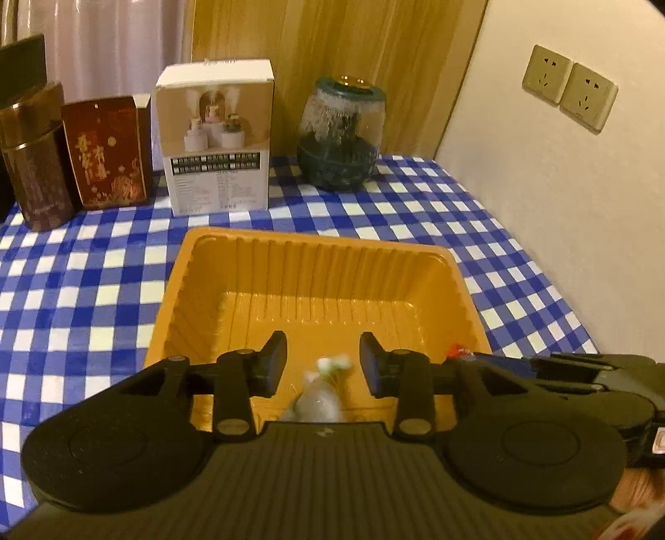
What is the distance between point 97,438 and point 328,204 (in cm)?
42.9

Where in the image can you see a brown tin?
(35,166)

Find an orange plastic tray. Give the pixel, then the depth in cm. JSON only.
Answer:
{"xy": [319, 266], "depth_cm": 31.0}

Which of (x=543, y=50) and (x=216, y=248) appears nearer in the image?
(x=216, y=248)

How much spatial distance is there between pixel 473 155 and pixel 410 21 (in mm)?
294

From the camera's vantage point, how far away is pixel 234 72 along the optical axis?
0.971 feet

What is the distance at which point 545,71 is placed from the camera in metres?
0.338

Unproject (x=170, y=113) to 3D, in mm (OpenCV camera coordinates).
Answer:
(-170, -166, 285)

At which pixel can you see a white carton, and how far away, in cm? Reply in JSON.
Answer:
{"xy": [217, 137], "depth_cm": 32.4}

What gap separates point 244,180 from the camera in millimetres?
379

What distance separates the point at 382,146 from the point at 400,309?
38.4cm

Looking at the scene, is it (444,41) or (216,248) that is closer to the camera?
(216,248)

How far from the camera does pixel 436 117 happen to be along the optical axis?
1.872 feet

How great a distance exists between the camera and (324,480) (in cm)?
4.6

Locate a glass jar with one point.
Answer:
(341, 133)

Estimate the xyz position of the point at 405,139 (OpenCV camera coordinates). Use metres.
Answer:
(0.171, -0.257, 0.594)

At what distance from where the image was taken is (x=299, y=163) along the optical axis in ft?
1.555

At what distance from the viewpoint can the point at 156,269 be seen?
320 mm

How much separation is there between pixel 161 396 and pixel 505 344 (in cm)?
37.4

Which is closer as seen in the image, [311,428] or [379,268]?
[311,428]

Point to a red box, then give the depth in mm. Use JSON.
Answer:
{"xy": [107, 152], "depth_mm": 310}

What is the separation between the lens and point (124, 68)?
34.65 inches
